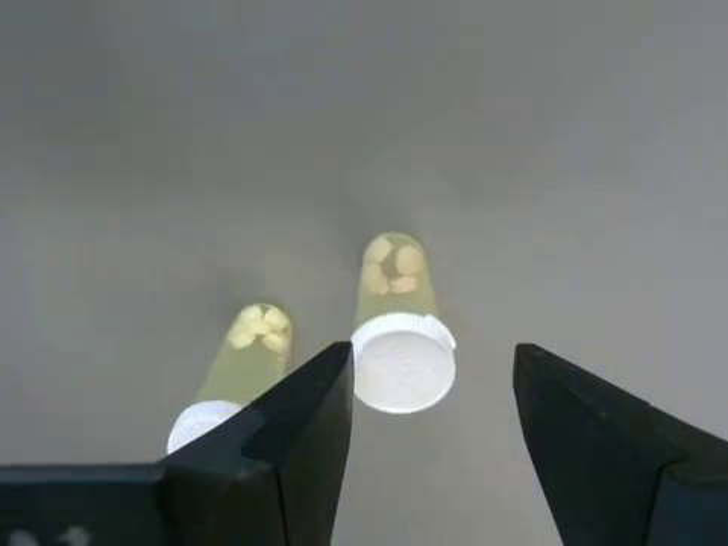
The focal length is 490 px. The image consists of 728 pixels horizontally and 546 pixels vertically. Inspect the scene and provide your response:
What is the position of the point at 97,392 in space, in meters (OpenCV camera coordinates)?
(-0.108, 0.049, 0.204)

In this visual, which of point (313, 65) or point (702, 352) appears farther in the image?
point (702, 352)

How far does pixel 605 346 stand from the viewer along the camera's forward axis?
0.186 metres

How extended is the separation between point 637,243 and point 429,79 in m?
0.091

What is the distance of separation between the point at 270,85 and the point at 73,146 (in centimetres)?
6.6

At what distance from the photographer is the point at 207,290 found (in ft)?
0.590

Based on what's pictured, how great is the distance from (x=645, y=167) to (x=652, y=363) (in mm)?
82

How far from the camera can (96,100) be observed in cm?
15.0

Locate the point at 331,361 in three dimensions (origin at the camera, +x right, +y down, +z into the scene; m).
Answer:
(-0.006, 0.017, 0.094)

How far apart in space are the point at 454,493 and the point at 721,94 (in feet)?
0.630

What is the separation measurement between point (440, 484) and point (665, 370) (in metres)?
0.110

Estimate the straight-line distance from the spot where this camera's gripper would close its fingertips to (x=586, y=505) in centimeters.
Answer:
4.3

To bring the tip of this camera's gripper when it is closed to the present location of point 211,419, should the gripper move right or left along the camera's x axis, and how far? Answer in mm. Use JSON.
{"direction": "left", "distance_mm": 55}

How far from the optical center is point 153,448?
0.218 meters

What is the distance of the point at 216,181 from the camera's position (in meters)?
0.161

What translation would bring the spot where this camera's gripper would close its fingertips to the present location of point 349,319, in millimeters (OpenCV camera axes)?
(-21, -3, 75)

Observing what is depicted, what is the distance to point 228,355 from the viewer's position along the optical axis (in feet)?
0.518

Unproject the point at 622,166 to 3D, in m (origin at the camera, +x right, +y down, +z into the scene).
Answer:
(0.083, -0.034, 0.153)

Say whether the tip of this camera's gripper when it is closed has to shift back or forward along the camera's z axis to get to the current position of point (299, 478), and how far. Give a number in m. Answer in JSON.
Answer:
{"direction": "back", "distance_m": 0.043}

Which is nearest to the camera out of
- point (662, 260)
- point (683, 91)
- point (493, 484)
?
point (683, 91)

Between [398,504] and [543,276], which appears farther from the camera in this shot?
[398,504]

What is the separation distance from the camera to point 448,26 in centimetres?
13.7

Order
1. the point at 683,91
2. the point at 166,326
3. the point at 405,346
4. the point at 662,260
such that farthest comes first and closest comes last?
the point at 166,326, the point at 662,260, the point at 683,91, the point at 405,346

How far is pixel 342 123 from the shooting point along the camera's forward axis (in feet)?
0.494

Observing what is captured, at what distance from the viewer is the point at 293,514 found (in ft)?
0.212

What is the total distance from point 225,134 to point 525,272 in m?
0.110

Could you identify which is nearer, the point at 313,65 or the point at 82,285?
the point at 313,65
